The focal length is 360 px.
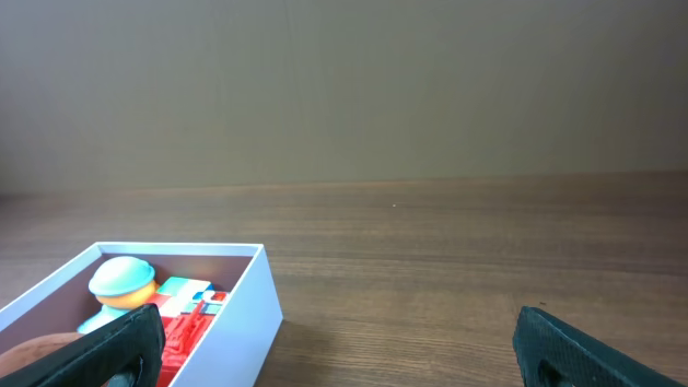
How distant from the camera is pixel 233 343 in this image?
261 mm

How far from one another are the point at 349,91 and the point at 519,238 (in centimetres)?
33.6

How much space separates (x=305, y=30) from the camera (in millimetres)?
548

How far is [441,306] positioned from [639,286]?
192 millimetres

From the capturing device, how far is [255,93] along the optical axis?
2.005 feet

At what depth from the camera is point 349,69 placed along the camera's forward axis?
56.4 centimetres

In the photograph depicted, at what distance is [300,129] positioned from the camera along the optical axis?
62.7 centimetres

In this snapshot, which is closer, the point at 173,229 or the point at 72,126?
the point at 173,229

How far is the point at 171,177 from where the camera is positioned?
0.728 m

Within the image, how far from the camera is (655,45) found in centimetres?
47.6

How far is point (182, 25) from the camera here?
57.9 centimetres

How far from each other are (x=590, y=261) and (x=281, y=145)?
1.612ft

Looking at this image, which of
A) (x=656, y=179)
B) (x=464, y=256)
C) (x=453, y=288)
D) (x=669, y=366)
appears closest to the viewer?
(x=669, y=366)

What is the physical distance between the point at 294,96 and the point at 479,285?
0.414 metres

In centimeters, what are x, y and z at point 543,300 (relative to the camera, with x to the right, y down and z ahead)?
(19.3, 10.3, 34.3)

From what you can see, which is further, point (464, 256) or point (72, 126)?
point (72, 126)

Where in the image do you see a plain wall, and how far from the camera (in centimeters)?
(346, 84), 57.6 centimeters

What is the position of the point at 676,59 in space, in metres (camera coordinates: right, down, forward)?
(0.451, -0.182, 0.479)
